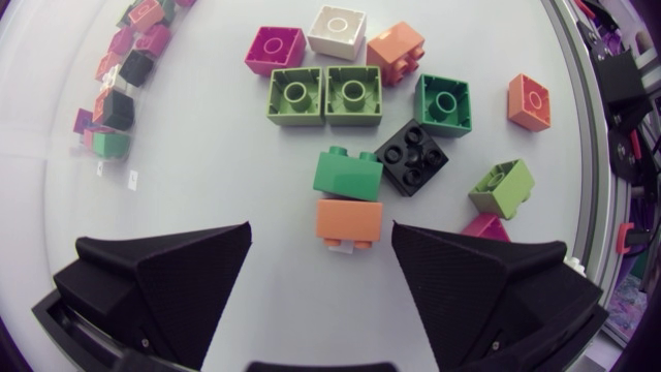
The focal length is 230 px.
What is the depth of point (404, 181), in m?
0.120
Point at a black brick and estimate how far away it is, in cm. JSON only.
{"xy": [411, 157], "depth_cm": 12.1}
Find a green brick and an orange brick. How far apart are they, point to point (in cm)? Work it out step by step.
Green brick: at (348, 172), depth: about 11.2 cm
Orange brick: at (348, 220), depth: about 10.9 cm
Offset in the image plane: about 2.3 cm
Depth offset = 11.2 - 10.9 = 0.3 cm
Straight-line distance = sqrt(offset in the image plane^2 + depth offset^2) = sqrt(2.3^2 + 0.3^2) = 2.3 cm
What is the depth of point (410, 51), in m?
0.116
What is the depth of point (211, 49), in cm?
17.3
